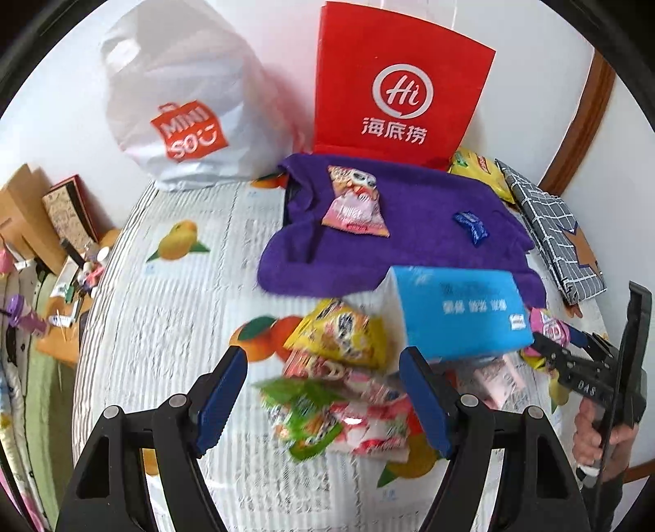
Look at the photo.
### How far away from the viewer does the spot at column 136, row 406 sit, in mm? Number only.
171

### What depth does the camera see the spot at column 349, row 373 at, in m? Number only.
0.199

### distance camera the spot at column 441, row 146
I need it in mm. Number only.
313

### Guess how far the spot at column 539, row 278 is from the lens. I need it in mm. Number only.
252

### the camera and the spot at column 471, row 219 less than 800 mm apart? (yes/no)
yes

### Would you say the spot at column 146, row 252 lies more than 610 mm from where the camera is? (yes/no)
no

